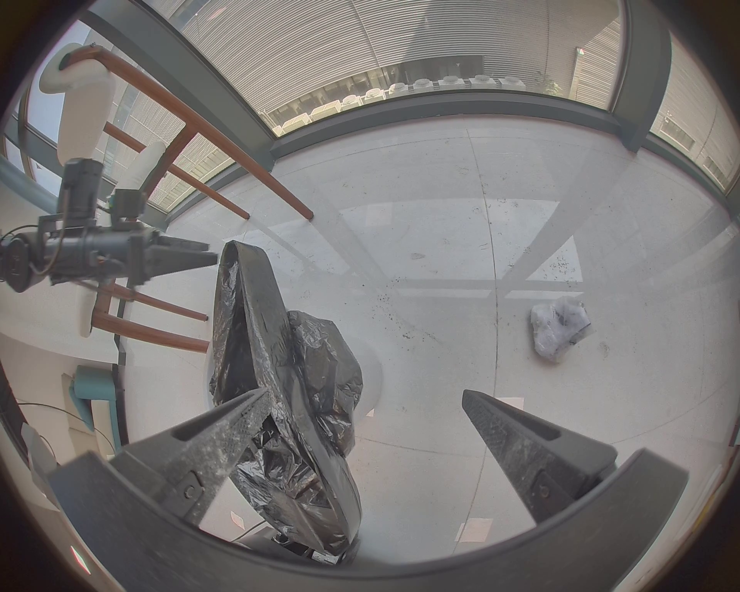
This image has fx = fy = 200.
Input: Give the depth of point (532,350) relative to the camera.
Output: 11.9 inches
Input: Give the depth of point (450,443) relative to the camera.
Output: 12.0 inches
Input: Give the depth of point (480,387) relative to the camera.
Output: 12.6 inches
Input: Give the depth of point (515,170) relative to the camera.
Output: 15.7 inches
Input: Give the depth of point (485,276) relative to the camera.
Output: 14.5 inches
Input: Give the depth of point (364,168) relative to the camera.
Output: 21.8 inches
